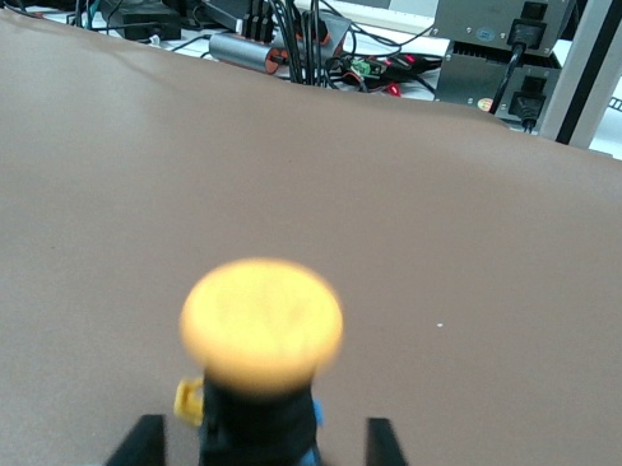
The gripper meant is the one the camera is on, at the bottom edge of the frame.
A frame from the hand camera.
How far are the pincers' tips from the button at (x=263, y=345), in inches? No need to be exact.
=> 3 inches
